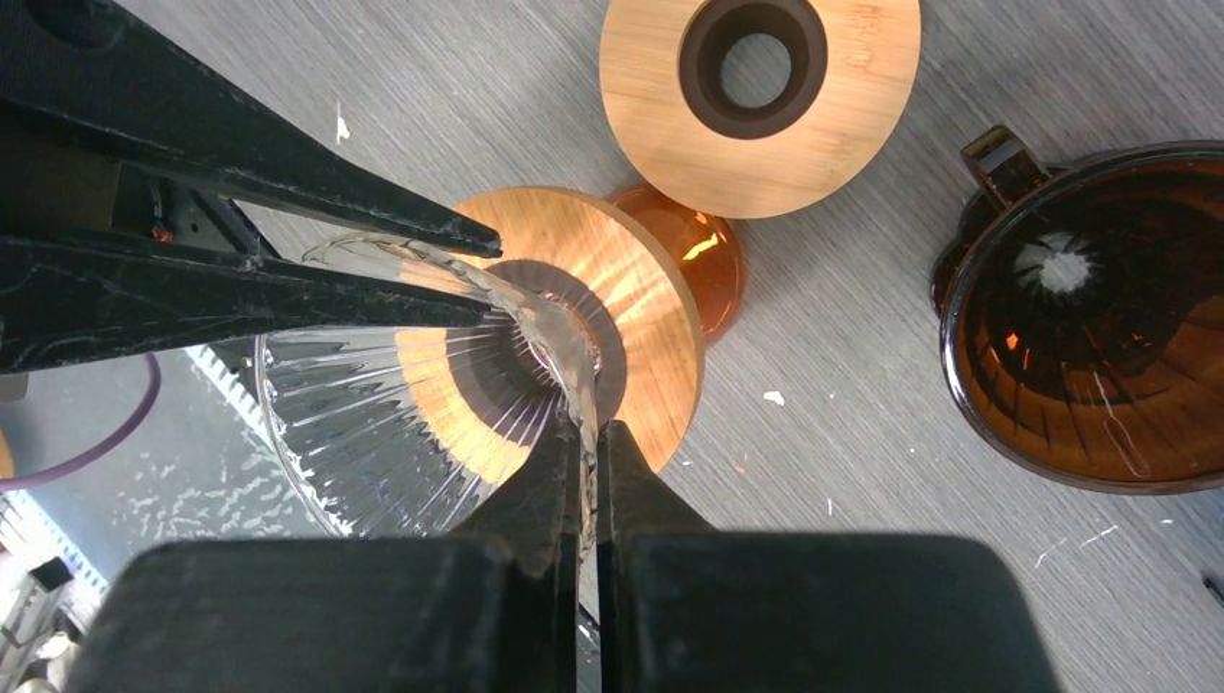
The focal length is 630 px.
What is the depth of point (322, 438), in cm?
16.8
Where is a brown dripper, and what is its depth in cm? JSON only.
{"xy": [1097, 318], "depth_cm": 24.6}
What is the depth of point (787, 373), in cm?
30.6
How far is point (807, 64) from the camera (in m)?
0.237
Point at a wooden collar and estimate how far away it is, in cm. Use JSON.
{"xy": [657, 296], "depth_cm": 16.7}
